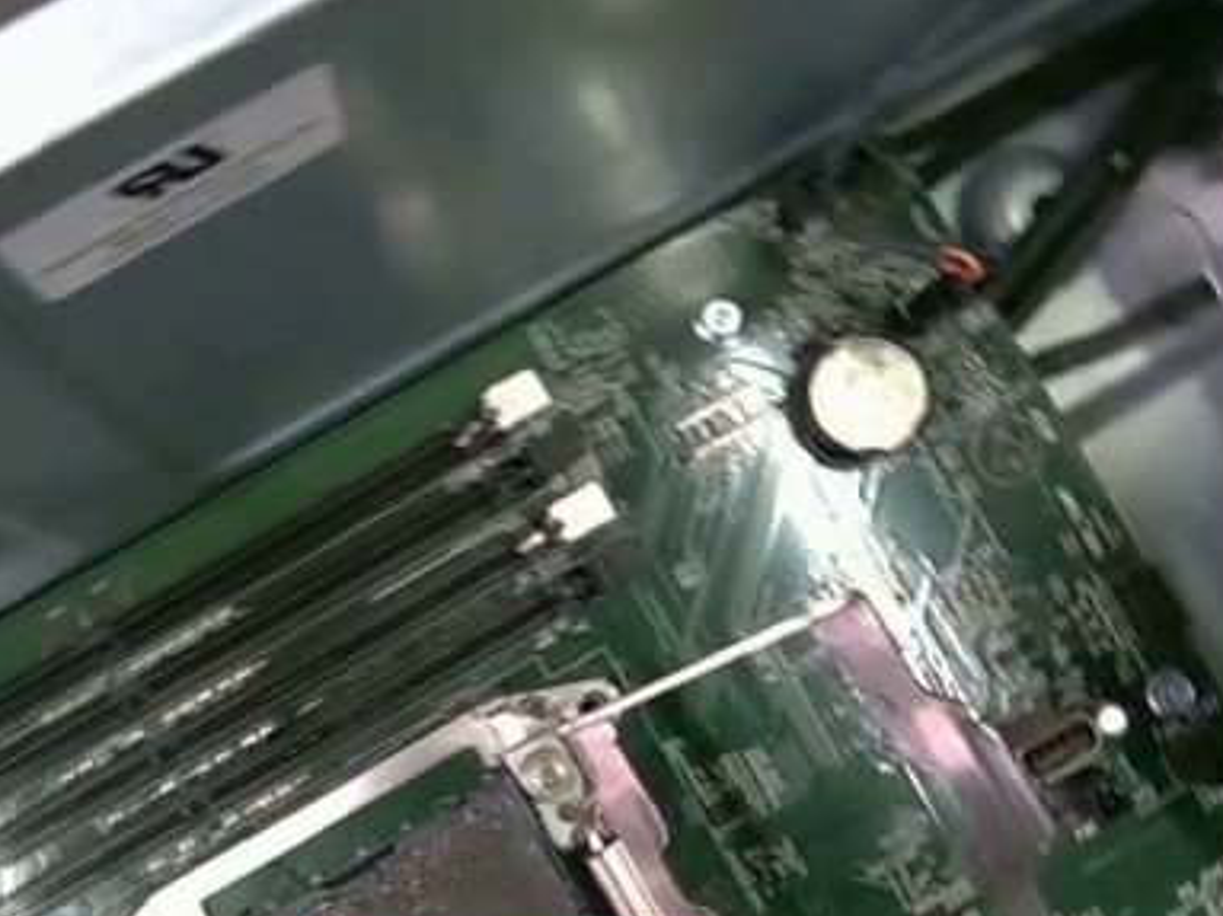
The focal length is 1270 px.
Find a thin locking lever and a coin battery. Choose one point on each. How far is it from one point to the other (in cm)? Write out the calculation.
Thin locking lever: at (713, 659), depth ≈ 21.5 cm
Coin battery: at (863, 394), depth ≈ 21.1 cm
Difference across the image ≈ 5.1 cm
Depth difference = 21.5 − 21.1 = 0.4 cm
Straight-line distance = √(difference across the image² + depth difference²) = √(5.1² + 0.4²) = 5.1 cm
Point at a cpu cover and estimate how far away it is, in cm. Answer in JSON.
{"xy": [962, 773], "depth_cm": 21.5}
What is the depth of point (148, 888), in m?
0.210
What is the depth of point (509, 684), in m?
0.213
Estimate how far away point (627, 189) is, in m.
0.183
